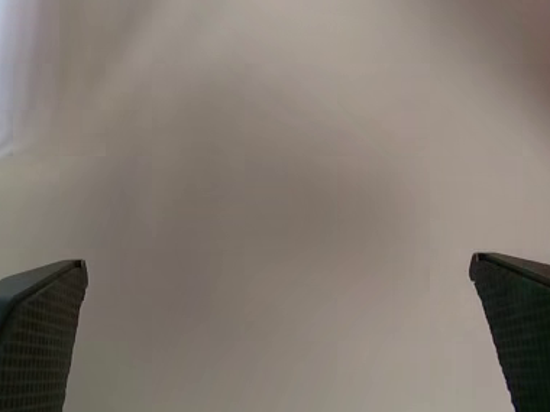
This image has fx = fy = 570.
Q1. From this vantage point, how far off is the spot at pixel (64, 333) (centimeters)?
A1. 8.8 cm

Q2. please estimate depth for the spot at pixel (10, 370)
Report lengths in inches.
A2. 2.6 in

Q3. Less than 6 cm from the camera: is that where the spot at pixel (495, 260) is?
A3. No

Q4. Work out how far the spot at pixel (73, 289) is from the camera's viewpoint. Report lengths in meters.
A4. 0.093 m

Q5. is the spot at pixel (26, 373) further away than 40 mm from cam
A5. Yes

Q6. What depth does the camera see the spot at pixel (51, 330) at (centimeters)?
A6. 8.1 cm

